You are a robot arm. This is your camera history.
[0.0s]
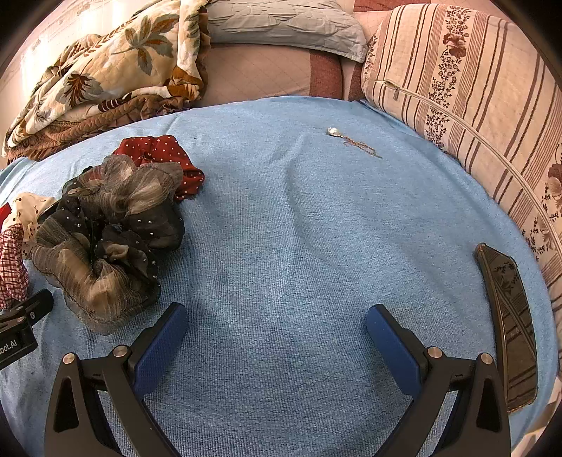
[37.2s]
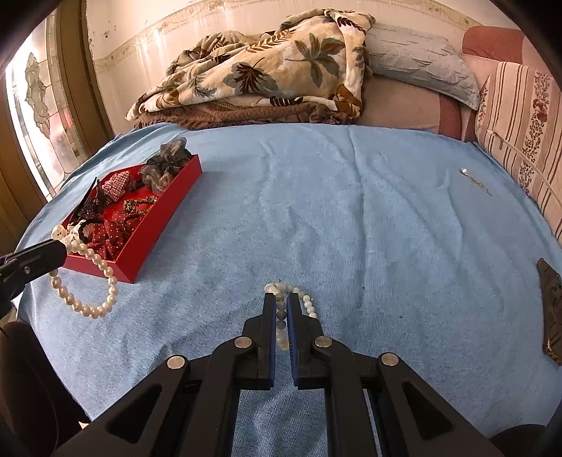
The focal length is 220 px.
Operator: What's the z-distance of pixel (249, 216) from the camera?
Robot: Its depth is about 25.6 cm.
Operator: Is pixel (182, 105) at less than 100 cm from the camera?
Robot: Yes
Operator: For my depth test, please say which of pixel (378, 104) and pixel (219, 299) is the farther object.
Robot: Probably pixel (378, 104).
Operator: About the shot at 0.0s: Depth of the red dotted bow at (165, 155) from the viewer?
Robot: Looks like 15.3 cm.
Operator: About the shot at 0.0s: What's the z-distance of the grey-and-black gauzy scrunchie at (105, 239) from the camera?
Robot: Around 9.0 cm.
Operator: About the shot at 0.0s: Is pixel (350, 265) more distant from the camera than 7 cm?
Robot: Yes
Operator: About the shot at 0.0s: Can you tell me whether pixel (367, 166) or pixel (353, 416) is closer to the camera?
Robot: pixel (353, 416)
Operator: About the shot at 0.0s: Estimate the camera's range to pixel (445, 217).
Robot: 17.4 cm or so.
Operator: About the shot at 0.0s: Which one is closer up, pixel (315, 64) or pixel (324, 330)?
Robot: Pixel (324, 330).
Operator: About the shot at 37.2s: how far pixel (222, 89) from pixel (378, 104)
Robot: It's about 43.2 cm.
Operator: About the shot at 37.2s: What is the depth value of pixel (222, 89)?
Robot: The depth is 46.7 cm.
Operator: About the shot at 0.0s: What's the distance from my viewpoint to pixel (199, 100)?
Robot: About 38.5 cm.
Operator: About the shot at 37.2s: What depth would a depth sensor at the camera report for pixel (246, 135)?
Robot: That's 46.7 cm.
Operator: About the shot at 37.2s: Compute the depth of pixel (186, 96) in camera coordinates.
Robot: 49.6 cm, roughly.
